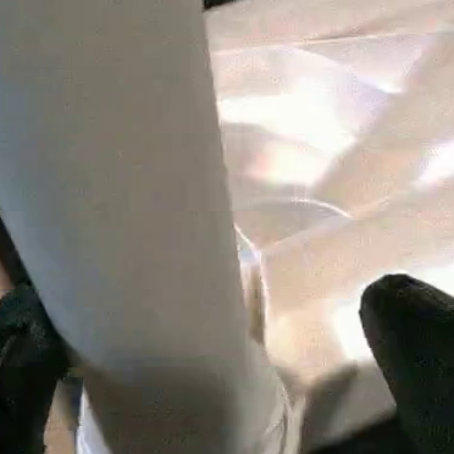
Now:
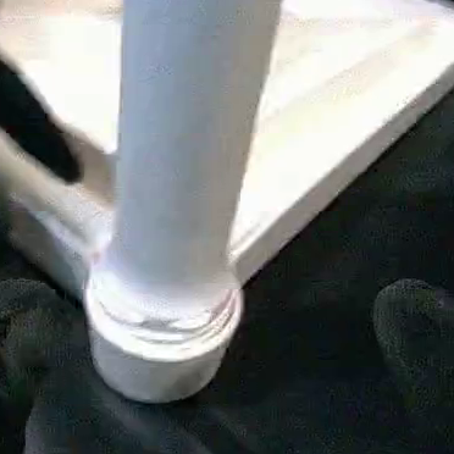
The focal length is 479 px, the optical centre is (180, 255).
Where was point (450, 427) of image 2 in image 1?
on the gripper
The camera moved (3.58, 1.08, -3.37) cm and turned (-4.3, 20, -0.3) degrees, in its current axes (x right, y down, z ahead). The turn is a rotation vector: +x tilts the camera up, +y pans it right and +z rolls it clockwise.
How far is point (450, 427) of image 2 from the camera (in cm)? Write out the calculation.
Same point in image 1: it moves with the camera, so can't triangulate
Depth by eye ≈ 7.4 cm
